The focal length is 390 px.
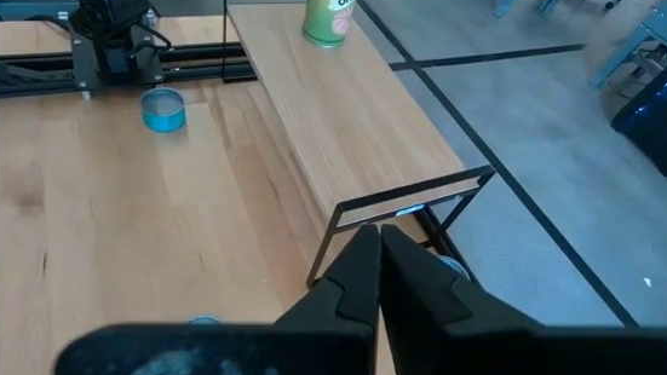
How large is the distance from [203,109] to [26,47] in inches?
12.14

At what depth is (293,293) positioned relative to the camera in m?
0.493

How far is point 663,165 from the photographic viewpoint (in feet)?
7.795

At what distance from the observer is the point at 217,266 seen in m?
0.490

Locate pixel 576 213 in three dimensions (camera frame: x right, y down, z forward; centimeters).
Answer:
(125.4, 13.3, 199.6)

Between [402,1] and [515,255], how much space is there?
2.211 meters

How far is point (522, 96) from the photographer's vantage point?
257.0cm

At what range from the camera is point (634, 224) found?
205.3cm

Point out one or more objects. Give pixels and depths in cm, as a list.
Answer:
- shelf (334, 96): 50.7 cm

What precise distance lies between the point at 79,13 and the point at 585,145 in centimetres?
267.1

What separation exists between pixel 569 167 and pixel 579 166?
0.084m

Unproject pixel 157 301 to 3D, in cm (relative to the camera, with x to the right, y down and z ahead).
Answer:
(-20.2, 13.2, 44.8)

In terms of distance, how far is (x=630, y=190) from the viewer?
2223 millimetres

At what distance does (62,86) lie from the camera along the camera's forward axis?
583 millimetres

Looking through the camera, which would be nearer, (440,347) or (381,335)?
(440,347)

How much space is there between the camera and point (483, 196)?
1.907 m

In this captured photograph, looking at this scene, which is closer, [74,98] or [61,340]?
[61,340]

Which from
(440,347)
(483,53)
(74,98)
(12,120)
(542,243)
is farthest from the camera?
(483,53)
